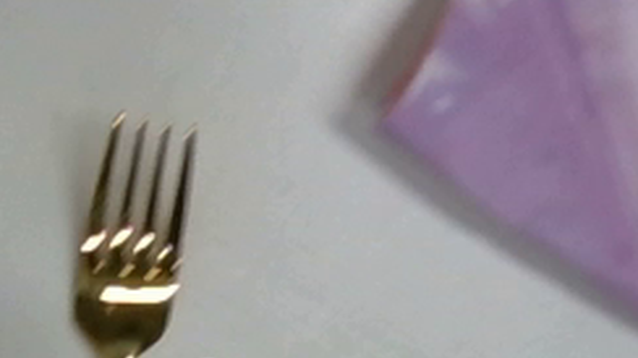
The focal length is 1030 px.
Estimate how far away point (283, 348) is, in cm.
26.0
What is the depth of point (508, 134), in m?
0.249
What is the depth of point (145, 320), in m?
0.250
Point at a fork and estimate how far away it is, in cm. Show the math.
Location: (129, 257)
Endpoints: (76, 274), (178, 286)
Size in the image = sqrt((178 - 76)^2 + (286 - 274)^2) = 103 px
Physical size ≈ 2.4 cm
Depth = focal length * physical size / size in the image = 1030 * 2.4 / 103 = 24.0 cm
